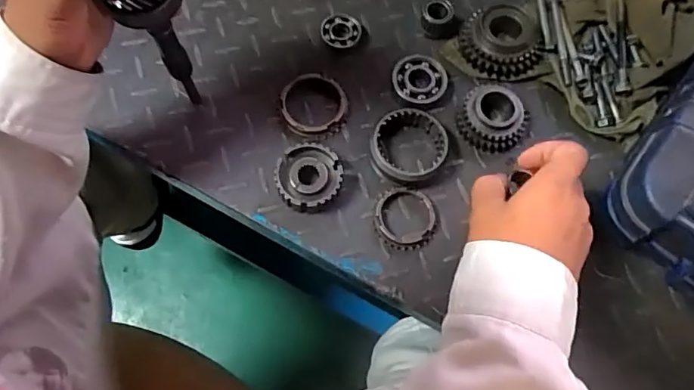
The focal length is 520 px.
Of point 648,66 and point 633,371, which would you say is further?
point 648,66

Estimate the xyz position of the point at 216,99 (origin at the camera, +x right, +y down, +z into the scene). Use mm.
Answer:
(-123, -90, 486)

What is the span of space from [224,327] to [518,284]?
2.927ft

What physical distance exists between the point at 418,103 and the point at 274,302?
0.732 metres

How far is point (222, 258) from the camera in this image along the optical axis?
44.55 inches

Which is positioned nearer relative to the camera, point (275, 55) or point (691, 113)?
point (691, 113)

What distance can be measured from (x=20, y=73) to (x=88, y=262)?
235mm

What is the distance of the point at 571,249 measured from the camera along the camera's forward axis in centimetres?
32.9

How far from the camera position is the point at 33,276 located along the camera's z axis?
445 millimetres

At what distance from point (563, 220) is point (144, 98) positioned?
0.374 meters

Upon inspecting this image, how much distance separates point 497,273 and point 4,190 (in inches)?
13.51

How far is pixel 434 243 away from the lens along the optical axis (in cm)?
44.3

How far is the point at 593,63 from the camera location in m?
0.485

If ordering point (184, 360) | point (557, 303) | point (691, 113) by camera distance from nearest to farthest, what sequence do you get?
point (557, 303) → point (691, 113) → point (184, 360)

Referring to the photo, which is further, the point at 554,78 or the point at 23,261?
the point at 554,78

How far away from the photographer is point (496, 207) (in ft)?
1.159

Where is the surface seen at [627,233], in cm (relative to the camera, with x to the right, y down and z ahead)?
(22.1, 3.1, 40.5)

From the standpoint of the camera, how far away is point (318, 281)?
859 millimetres

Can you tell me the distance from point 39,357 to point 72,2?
1.038 ft

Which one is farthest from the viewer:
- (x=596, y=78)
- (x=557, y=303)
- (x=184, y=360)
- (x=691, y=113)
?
(x=184, y=360)

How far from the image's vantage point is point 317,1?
0.522 m

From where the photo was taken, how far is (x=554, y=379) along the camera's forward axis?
289 mm

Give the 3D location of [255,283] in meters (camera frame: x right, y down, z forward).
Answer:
(-0.198, 0.191, 1.117)
